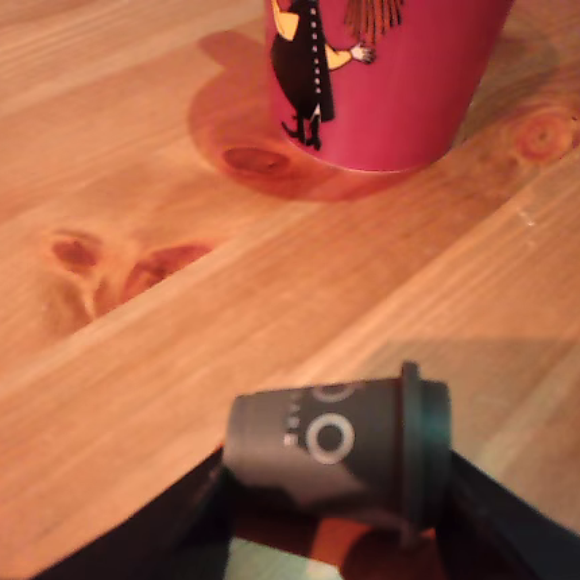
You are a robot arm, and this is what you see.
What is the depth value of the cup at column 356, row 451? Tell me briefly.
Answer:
Looks like 10.3 cm.
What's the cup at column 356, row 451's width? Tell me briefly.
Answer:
Around 2.5 cm, I'd say.
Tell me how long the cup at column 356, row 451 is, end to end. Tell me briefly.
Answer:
I'd put the cup at column 356, row 451 at 4.3 cm.
